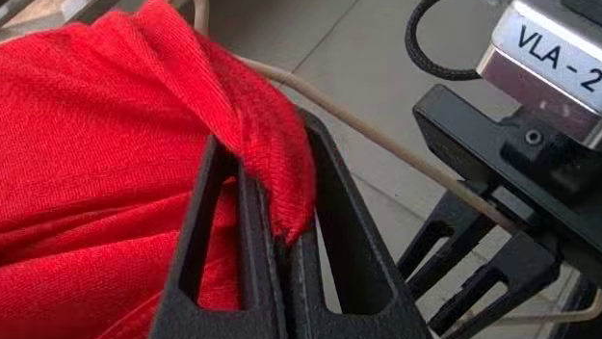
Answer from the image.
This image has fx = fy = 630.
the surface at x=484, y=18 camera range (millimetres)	1416
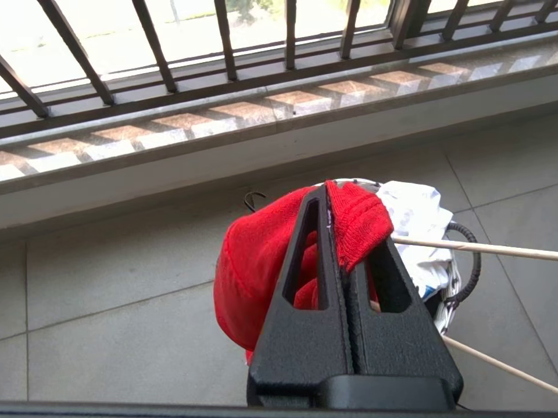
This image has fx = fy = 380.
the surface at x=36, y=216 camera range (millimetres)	955
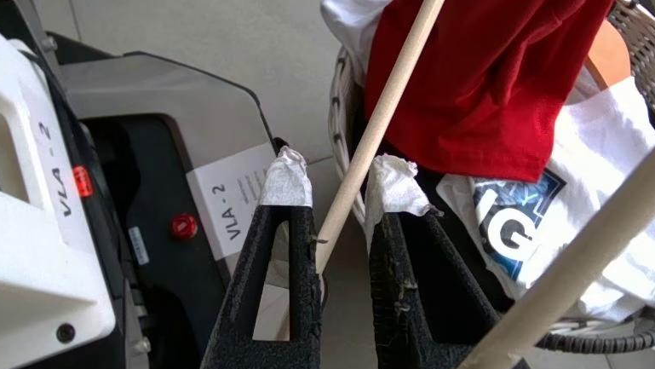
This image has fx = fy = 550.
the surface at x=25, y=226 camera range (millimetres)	248
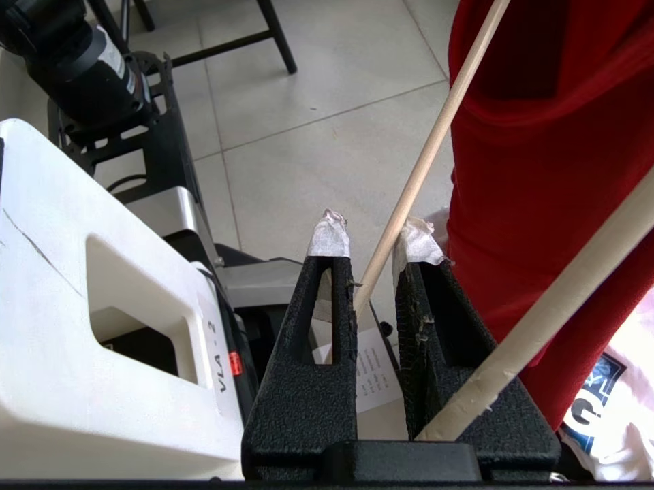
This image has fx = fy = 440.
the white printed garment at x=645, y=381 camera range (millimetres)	444
